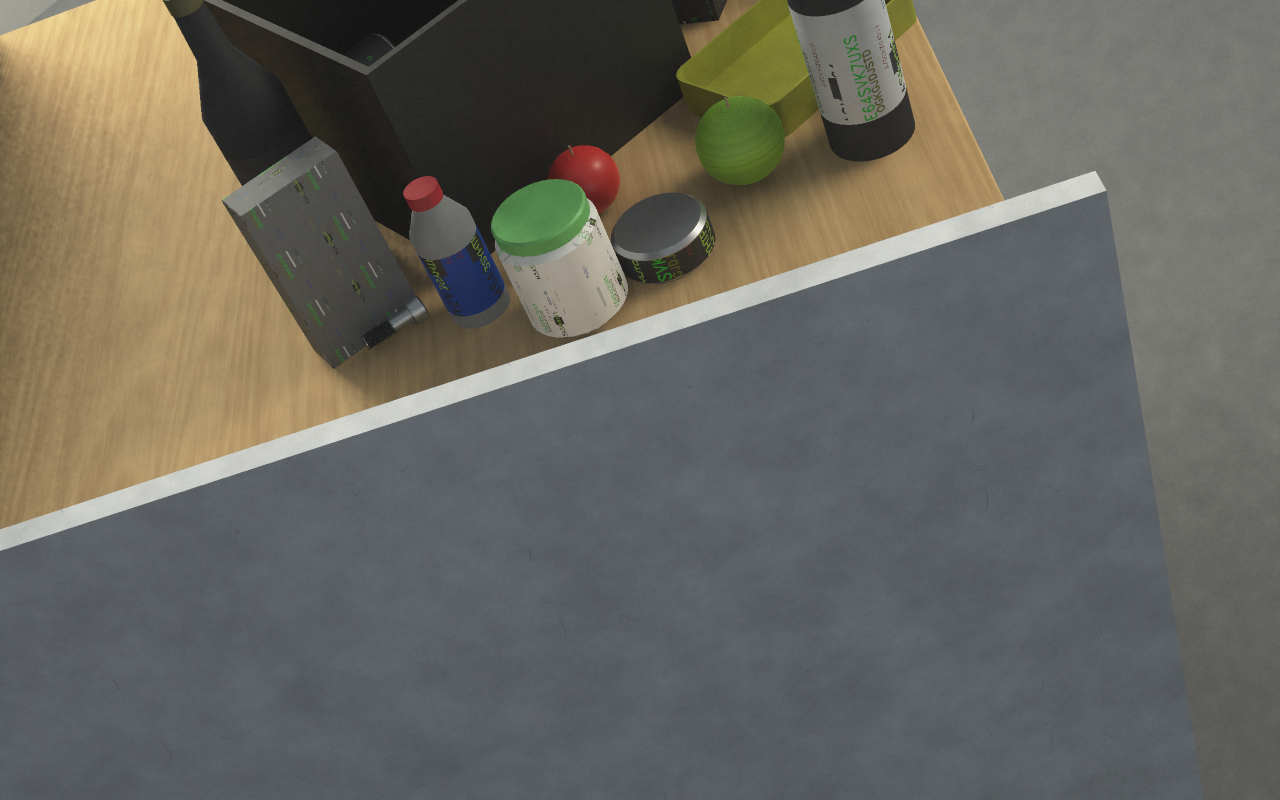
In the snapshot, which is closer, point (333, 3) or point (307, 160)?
point (307, 160)

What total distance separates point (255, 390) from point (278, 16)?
1.501 feet

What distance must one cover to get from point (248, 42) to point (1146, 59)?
167.1cm

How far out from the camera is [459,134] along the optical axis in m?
1.452

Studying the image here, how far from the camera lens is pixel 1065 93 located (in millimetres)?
2719

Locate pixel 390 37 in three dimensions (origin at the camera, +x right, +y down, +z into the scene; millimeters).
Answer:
(-271, -394, 1831)

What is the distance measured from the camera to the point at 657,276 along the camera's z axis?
1408mm

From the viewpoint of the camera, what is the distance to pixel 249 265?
64.41 inches

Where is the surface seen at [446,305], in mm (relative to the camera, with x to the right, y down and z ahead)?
(-167, -81, 1451)

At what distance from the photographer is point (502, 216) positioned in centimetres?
137.1

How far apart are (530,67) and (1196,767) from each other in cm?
81.1

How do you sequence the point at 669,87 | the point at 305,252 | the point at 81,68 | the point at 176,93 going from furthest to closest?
1. the point at 81,68
2. the point at 176,93
3. the point at 669,87
4. the point at 305,252

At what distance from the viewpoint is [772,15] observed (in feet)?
5.331

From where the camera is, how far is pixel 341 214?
141.4 centimetres

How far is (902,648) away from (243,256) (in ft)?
2.592

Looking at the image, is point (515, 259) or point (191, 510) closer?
point (191, 510)

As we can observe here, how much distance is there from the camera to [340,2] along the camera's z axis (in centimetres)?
177.6
